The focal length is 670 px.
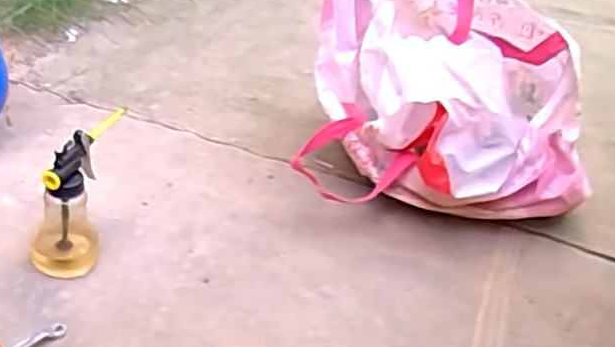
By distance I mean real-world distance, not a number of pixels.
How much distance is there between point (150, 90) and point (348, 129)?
410 millimetres

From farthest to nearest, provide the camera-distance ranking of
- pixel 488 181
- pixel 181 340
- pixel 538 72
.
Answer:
pixel 538 72
pixel 488 181
pixel 181 340

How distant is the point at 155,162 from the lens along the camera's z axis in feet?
3.133

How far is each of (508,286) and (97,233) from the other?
19.31 inches

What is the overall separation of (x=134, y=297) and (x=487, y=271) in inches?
16.72

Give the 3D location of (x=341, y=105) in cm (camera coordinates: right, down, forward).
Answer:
(4.1, -8.7, 90.2)

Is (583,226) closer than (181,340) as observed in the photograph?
No

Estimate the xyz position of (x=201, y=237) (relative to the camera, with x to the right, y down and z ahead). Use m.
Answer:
(-0.131, 0.079, 0.822)

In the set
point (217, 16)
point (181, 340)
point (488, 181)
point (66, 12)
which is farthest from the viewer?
point (217, 16)

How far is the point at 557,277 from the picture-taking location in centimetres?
87.1

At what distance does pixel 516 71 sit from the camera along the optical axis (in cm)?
101.0

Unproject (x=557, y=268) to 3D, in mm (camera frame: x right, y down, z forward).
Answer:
(295, 117, 887)

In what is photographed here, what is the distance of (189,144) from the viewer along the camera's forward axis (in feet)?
3.308

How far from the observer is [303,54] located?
130.2 cm

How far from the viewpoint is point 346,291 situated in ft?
2.588

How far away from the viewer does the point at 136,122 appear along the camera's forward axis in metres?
1.040

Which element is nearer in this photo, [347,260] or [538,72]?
[347,260]

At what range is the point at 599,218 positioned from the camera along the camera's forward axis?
3.327 ft

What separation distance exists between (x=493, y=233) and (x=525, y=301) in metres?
0.115

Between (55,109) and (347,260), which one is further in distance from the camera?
(55,109)

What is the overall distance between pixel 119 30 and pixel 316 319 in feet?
2.645

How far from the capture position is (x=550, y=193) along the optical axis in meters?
0.876

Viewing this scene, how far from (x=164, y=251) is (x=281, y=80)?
523 mm
